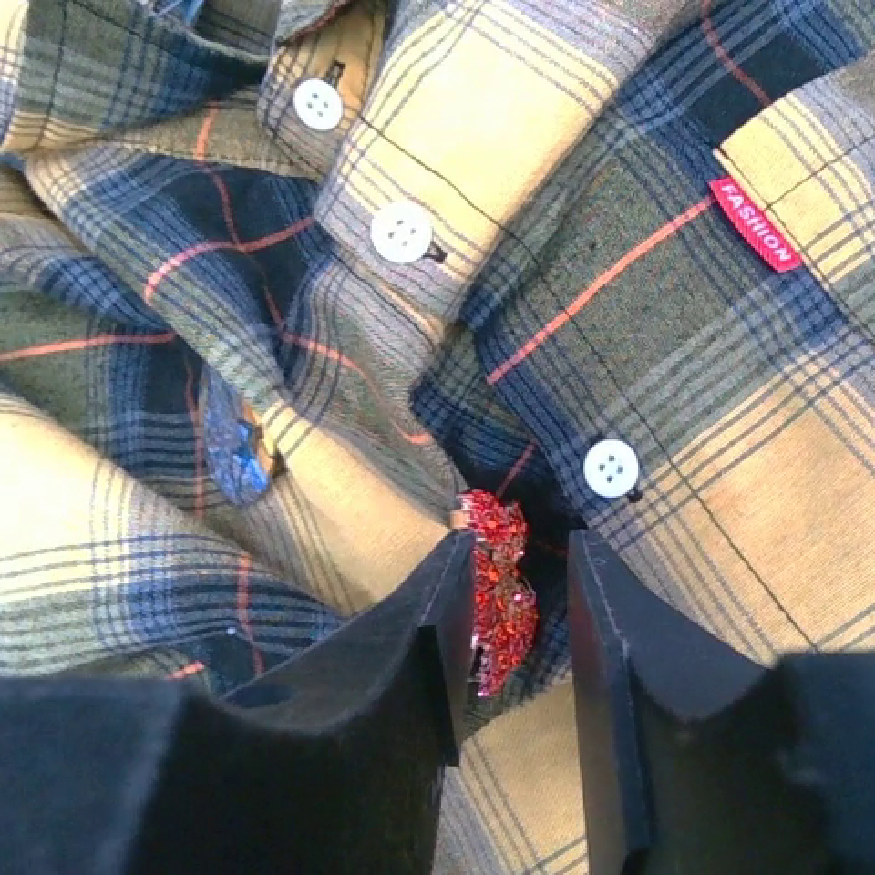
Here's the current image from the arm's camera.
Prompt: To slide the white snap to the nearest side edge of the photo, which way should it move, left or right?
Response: right

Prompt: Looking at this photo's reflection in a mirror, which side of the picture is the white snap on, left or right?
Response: left

